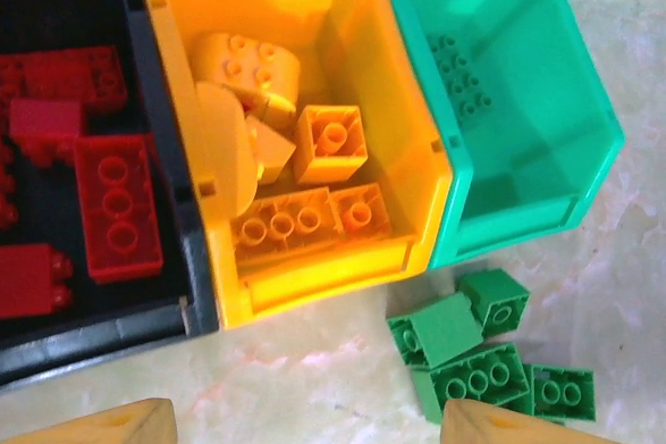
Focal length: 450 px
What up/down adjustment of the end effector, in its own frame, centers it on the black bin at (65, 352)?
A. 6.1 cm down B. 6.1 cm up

A

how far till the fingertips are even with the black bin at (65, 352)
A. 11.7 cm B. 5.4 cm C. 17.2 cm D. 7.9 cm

D

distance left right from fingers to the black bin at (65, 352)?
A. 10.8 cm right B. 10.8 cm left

B

